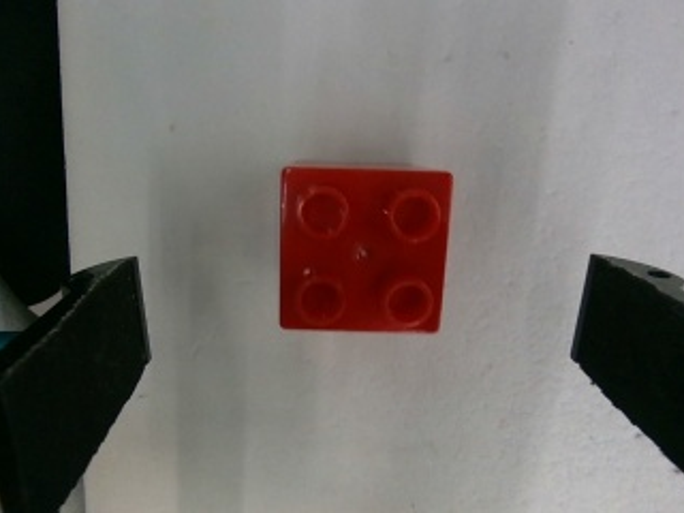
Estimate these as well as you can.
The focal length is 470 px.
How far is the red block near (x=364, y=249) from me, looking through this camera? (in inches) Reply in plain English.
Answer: 3.5 inches or so.
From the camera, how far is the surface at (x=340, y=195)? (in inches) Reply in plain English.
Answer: Approximately 3.4 inches.
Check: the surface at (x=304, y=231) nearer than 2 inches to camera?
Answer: no
